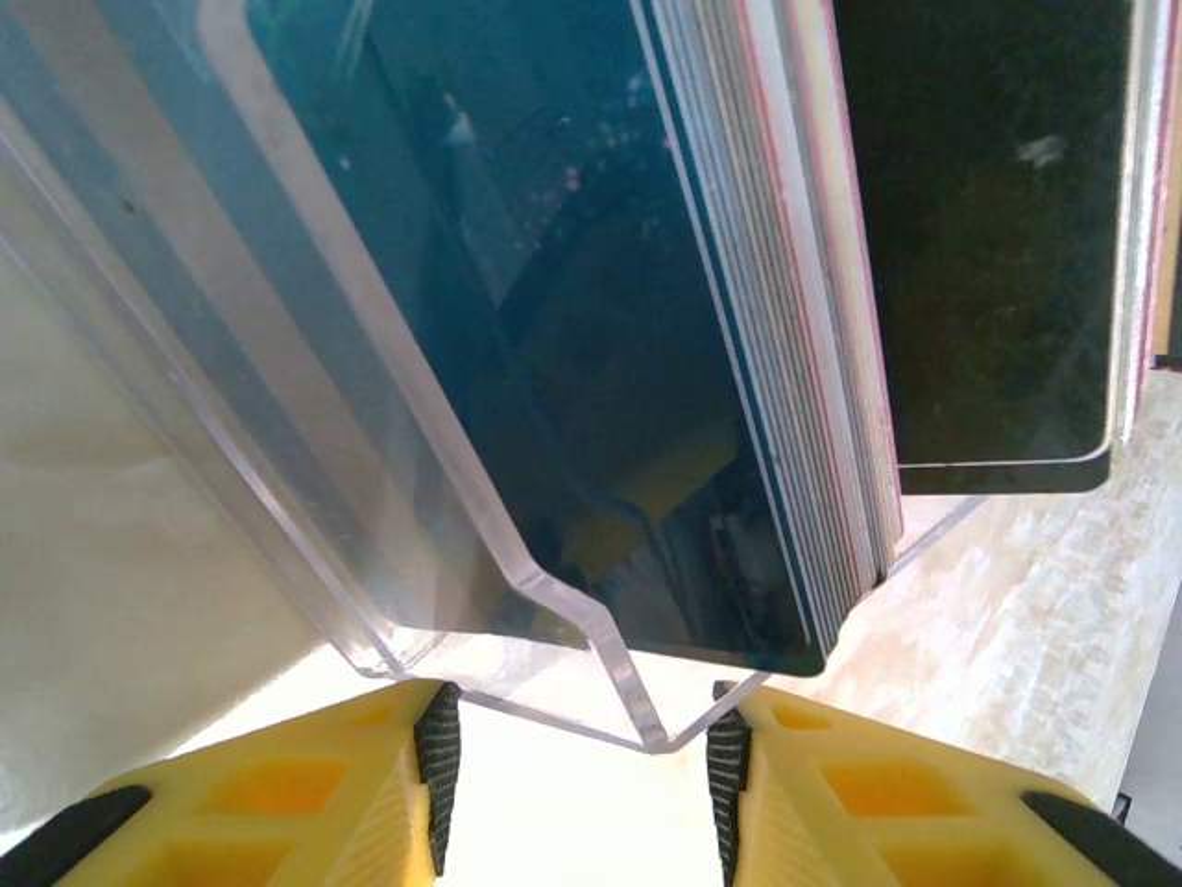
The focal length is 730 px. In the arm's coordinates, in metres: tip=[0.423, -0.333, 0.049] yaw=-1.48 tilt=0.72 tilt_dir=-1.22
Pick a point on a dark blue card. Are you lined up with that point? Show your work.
Dark blue card: at (556, 333)
Spot straight below the gripper: (466, 626)
Offset right in the image ~ -0.019 m (measured in the arm's xy plane; from this camera angle, the point appears right of the landing spot)
Offset up in the image ~ 0.052 m
Image right, in the arm's axes = (cos(yaw), sin(yaw)) = (cos(-1.48), sin(-1.48)) = (0.091, -0.996)
Image up, in the arm's axes = (-sin(yaw), cos(yaw)) = (0.996, 0.091)
Move = offset right * image right + offset up * image up = -0.019 * (0.091, -0.996) + 0.052 * (0.996, 0.091) = (0.050, 0.024) m
Goal = tip + move = (0.423, -0.333) + (0.050, 0.024) = (0.473, -0.309) m
Length of the move = sqrt(0.050**2 + 0.024**2) = 0.055 m
Lined up (within 0.02 m)? 0.055 >= 0.02, so no
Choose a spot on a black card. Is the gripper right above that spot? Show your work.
Black card: at (989, 222)
Spot straight below the gripper: (466, 626)
Offset right in the image ~ 0.015 m
Offset up in the image ~ 0.061 m
Image right, in the arm's axes = (cos(yaw), sin(yaw)) = (cos(-1.48), sin(-1.48)) = (0.091, -0.996)
Image up, in the arm's axes = (-sin(yaw), cos(yaw)) = (0.996, 0.091)
Move = offset right * image right + offset up * image up = 0.015 * (0.091, -0.996) + 0.061 * (0.996, 0.091) = (0.062, -0.009) m
Goal = tip + move = (0.423, -0.333) + (0.062, -0.009) = (0.485, -0.342) m
Length of the move = sqrt(0.062**2 + (-0.009)**2) = 0.063 m
Lined up (within 0.02 m)? 0.063 >= 0.02, so no
